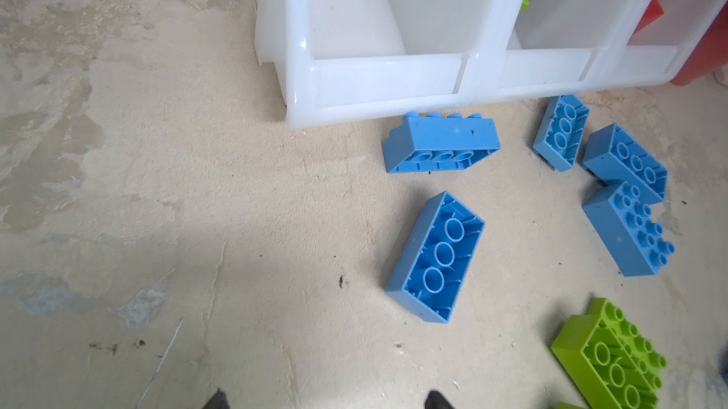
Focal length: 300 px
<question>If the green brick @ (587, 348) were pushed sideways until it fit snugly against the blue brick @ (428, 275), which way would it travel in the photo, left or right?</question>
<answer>Left.</answer>
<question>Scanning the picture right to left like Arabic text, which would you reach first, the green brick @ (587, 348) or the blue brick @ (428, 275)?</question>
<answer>The green brick.</answer>
